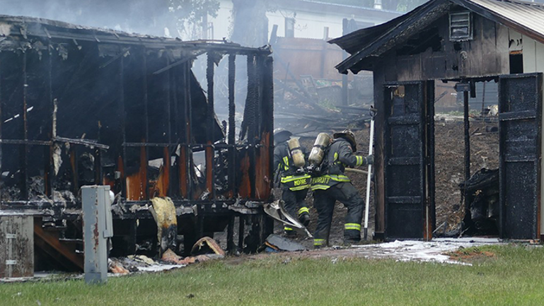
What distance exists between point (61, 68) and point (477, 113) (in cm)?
1401

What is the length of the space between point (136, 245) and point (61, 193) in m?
1.45

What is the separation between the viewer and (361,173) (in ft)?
72.4

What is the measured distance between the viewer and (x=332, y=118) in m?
27.1

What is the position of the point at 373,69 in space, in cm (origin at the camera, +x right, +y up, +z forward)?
(171, 141, 1846)

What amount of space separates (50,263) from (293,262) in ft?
11.7

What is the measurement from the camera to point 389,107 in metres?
18.1

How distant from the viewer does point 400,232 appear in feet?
58.6

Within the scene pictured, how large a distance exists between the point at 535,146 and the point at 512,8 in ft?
8.45

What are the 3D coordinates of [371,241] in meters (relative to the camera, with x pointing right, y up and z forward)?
(1.63, -1.45, 18.05)

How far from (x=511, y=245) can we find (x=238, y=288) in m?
4.97

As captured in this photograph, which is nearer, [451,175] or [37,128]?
[37,128]

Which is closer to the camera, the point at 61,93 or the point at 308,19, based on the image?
the point at 61,93

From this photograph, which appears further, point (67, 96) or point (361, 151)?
point (361, 151)

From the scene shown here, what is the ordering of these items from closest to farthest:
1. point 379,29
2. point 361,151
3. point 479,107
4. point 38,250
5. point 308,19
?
point 38,250 → point 379,29 → point 361,151 → point 479,107 → point 308,19

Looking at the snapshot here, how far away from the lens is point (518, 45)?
636 inches

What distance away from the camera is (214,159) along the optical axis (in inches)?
687

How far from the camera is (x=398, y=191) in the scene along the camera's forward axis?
1788cm

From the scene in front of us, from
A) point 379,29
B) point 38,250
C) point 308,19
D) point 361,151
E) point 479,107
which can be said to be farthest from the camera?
point 308,19

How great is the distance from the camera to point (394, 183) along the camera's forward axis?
17939mm

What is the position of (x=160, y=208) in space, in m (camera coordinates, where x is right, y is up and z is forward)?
(-1.61, -0.80, 16.02)

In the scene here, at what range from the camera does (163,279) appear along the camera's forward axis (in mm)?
12907

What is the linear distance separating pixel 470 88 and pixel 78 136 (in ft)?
20.1
